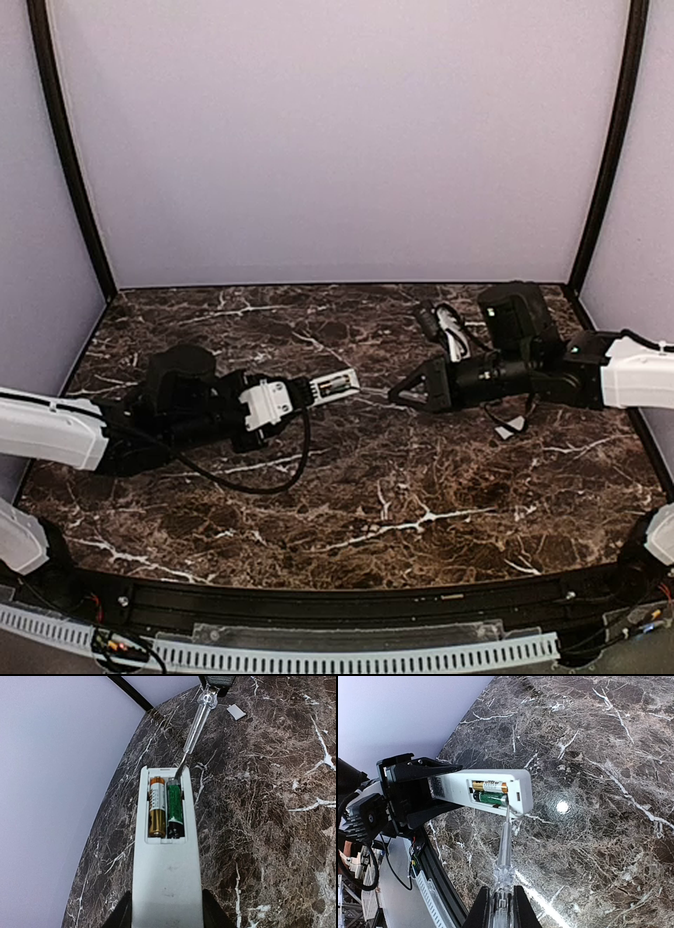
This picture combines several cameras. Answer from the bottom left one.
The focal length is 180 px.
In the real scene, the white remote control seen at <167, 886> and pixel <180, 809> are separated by 4.6 centimeters, point to point.
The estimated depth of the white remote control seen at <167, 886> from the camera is 8.2 centimeters.
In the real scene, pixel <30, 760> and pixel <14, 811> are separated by 16.1 centimeters, point to point.
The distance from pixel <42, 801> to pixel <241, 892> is 54.7 centimeters.
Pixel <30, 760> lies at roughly 43.1 centimeters from the camera.
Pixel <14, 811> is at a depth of 39.4 centimeters.
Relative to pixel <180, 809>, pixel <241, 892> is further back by 8.0 centimeters.
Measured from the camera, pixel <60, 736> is 50.3 centimeters away.
